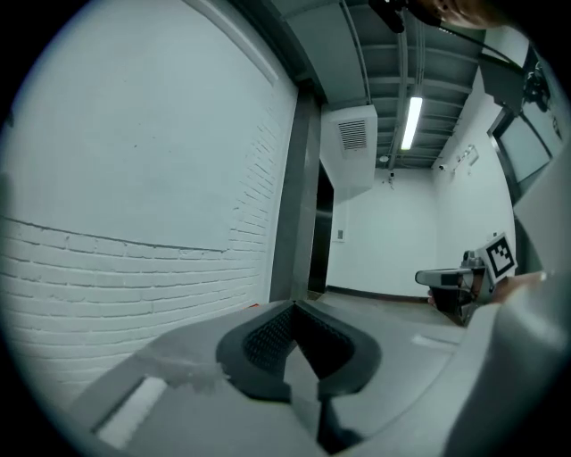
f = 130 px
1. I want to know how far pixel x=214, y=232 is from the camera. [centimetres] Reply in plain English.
Relative to the camera, pixel x=214, y=232 sits at a depth of 72 cm.
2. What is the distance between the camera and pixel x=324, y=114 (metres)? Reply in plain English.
Pixel x=324, y=114 has a depth from the camera of 1.43 m.
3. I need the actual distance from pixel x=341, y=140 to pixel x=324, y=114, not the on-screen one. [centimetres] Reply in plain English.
The 3D distance between pixel x=341, y=140 and pixel x=324, y=114 comes to 44 cm.
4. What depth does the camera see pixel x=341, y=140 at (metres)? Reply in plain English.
Along the camera's viewing axis, pixel x=341, y=140 is 1.67 m out.
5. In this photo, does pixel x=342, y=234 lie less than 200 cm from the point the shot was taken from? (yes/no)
No
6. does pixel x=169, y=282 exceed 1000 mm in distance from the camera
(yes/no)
No
